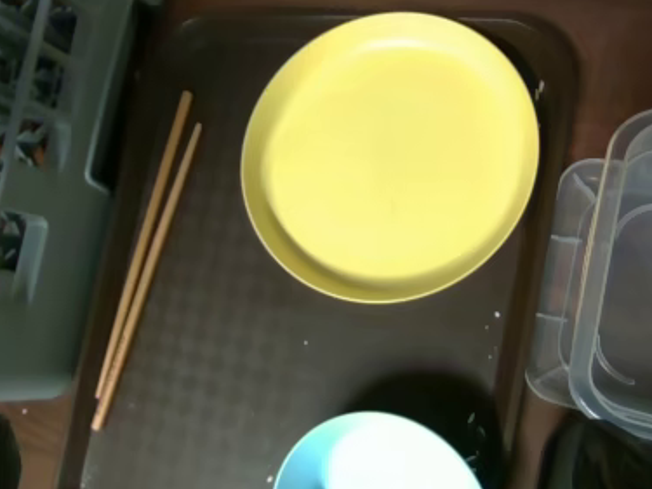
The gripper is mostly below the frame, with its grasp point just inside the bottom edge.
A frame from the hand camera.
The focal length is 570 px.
<question>How far does the camera sit from the thin wooden chopstick near (192, 147), in meters? Roughly is fine. Just the number.</question>
<answer>0.42</answer>
<question>Is the thin wooden chopstick near (192, 147) located at the right of the gripper, in this picture?</question>
<answer>No.</answer>
